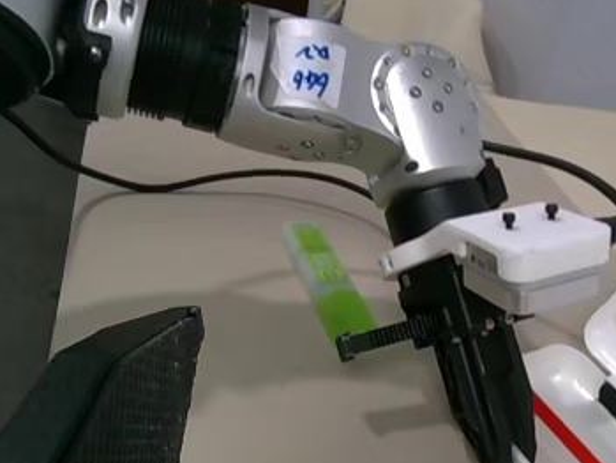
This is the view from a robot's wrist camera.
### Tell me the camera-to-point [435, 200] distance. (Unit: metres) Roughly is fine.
0.30

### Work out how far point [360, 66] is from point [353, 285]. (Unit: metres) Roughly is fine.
0.14

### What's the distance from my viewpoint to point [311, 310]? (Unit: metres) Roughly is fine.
0.37

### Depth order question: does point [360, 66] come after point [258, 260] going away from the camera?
Nope

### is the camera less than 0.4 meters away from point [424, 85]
Yep

